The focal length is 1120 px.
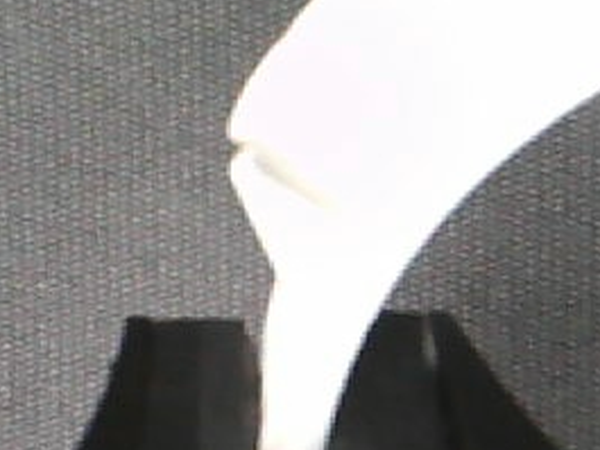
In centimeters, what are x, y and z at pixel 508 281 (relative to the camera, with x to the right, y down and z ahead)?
(4.0, 1.1, 21.6)

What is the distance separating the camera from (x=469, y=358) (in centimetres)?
10.8

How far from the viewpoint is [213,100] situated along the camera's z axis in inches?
8.44

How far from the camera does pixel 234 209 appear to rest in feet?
0.714

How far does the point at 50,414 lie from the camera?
231 mm

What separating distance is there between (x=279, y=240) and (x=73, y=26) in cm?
12.4

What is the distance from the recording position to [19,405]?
231 mm

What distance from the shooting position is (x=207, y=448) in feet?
0.321

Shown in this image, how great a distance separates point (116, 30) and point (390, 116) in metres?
0.128

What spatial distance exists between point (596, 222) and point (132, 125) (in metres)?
0.090

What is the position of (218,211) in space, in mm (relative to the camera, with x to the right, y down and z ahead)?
(-16, -3, 218)

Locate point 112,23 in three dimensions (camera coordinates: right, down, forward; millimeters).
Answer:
(-36, -39, 213)

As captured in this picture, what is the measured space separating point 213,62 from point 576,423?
9.7cm

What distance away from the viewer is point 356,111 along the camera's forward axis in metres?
0.098

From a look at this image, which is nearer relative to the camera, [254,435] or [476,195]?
[254,435]

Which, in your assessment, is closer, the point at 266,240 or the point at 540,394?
the point at 266,240

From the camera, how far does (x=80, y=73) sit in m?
0.216

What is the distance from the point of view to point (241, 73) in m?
0.213
